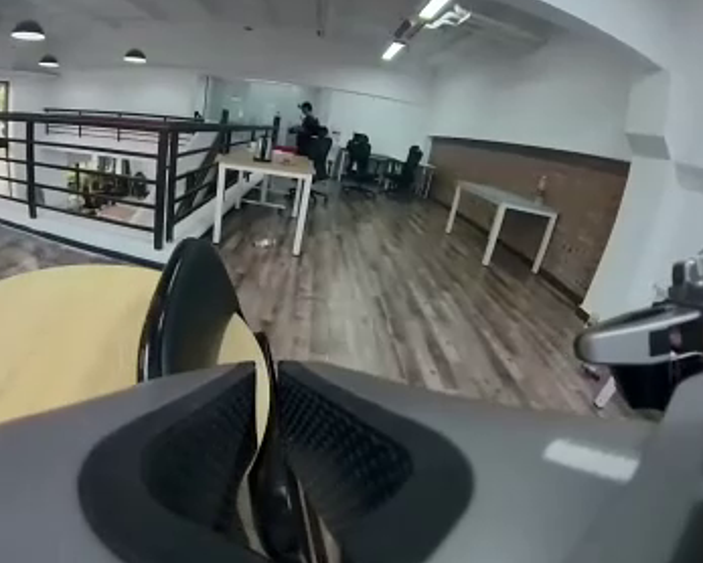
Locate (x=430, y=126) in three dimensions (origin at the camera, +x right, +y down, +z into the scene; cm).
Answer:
(182.3, -319.7, 610.1)

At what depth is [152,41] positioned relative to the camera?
13.972 feet

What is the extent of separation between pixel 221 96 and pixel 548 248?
631.7 centimetres

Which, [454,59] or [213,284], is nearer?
[213,284]

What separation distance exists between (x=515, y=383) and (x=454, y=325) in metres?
0.58

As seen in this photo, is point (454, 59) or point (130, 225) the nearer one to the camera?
point (130, 225)

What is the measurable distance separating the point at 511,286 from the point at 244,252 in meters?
2.60

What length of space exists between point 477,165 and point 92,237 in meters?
5.56

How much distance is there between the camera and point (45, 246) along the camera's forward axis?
5.058ft

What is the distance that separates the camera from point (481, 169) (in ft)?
16.23

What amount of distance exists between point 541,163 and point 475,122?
1959 millimetres

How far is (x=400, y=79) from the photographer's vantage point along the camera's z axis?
562.5 cm

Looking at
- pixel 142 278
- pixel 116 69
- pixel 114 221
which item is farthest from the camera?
pixel 116 69

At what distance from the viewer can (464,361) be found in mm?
1863

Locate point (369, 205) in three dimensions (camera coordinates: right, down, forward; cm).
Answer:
(33.0, -124.7, 506.1)

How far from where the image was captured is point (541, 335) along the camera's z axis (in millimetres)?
2335

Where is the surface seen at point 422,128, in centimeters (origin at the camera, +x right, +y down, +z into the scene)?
(164.4, -316.3, 611.3)

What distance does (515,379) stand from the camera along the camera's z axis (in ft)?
5.92

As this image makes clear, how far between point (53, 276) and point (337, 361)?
4.360 feet

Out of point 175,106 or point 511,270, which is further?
point 175,106

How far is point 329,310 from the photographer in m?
2.00

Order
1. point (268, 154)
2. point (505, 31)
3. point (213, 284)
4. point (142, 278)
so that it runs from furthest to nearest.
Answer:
point (505, 31), point (268, 154), point (142, 278), point (213, 284)

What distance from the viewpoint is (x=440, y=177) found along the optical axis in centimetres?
639.3
